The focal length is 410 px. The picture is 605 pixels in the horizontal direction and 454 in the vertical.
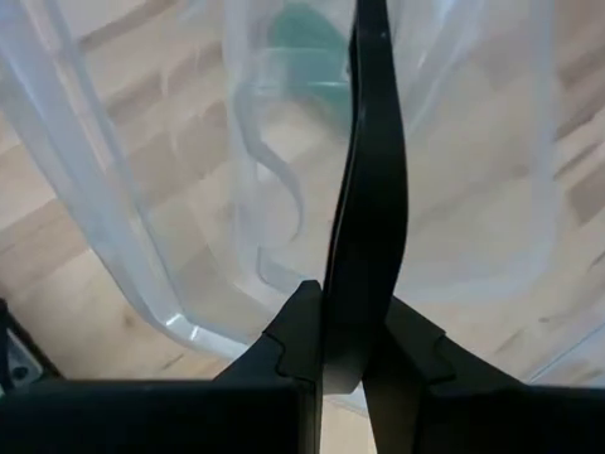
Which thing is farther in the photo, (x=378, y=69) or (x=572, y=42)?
(x=572, y=42)

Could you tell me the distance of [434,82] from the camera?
1.310 ft

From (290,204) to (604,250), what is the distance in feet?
1.258

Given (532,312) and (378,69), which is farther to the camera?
(532,312)

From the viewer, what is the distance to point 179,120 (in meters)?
0.326

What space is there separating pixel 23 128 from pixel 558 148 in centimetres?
51.1

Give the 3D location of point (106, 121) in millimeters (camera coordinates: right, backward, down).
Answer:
(-150, -308, -81)

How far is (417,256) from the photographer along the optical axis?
1.322 feet

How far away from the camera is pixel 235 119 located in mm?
340

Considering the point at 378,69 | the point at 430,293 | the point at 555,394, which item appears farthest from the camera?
the point at 430,293

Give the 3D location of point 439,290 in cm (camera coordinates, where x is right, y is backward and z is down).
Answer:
(13.7, -41.3, 6.4)

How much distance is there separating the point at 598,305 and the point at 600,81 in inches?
10.08

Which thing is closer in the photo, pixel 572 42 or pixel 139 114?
pixel 139 114

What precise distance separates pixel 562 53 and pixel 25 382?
1.924ft

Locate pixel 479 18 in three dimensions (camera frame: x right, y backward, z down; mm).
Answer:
(177, -412, -209)

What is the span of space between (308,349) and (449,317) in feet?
1.272

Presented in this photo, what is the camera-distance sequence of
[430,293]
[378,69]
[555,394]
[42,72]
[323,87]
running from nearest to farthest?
[555,394], [378,69], [42,72], [323,87], [430,293]

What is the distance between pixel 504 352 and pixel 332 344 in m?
0.435

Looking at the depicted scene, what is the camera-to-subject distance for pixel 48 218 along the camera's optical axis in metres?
0.301

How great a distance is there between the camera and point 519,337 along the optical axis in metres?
0.447

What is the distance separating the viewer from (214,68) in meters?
0.332

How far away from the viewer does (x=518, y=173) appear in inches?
17.15

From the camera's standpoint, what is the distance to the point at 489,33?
0.416 m
